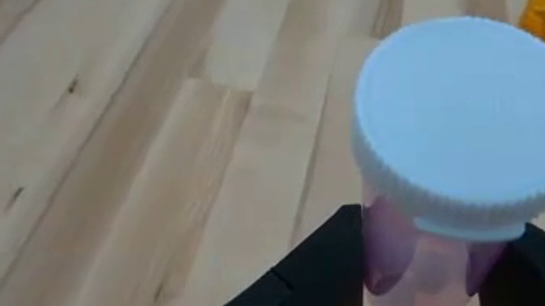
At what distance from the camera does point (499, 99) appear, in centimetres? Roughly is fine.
5 cm
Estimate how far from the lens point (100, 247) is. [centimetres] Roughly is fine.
27 cm
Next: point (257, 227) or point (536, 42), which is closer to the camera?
Point (536, 42)
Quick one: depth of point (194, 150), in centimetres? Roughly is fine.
31 cm
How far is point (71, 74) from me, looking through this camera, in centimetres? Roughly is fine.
34 cm
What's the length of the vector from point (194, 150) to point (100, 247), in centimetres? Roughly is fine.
7 cm
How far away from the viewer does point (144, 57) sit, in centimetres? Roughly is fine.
35 cm
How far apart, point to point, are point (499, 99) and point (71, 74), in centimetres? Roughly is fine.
32 cm
